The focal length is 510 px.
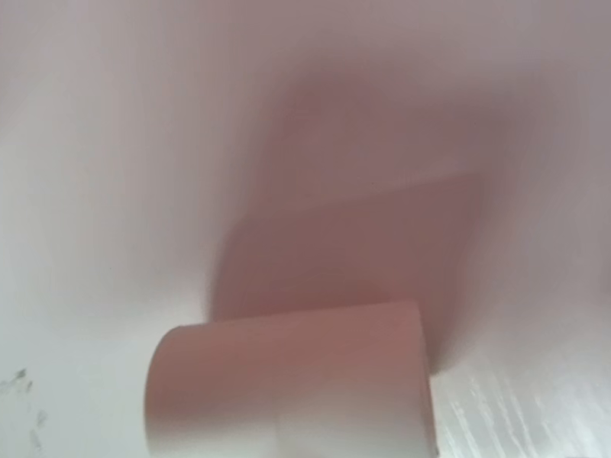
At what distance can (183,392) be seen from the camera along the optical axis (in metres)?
0.115

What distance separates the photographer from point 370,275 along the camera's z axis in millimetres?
135

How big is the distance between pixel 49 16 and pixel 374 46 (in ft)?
0.305

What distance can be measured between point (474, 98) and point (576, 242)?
41mm

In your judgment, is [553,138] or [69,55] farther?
[69,55]

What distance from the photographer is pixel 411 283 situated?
13.3 cm

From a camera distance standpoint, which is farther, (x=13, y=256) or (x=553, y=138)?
(x=13, y=256)

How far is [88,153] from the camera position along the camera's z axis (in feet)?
0.481

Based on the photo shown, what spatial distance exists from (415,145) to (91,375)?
0.366 feet

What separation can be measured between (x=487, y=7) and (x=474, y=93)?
20 millimetres

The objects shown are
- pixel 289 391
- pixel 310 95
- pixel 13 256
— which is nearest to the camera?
pixel 289 391

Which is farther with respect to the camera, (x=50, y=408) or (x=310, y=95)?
(x=50, y=408)

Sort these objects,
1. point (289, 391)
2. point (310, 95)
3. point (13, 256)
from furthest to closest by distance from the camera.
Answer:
point (13, 256)
point (310, 95)
point (289, 391)

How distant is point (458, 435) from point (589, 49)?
0.312ft

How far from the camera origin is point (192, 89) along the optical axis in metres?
0.139

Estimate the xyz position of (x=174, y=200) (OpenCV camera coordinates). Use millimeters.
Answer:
(-36, -8, 143)

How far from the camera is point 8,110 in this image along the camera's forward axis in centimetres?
15.0

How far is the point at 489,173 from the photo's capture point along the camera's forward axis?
0.127 m

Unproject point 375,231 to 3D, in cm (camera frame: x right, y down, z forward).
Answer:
(1.8, 0.0, 13.4)

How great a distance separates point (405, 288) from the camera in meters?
0.134

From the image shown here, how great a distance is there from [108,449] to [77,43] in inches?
4.34

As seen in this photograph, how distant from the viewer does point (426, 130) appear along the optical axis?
0.129 m

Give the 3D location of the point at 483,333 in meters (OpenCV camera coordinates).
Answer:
(0.045, 0.025, 0.131)
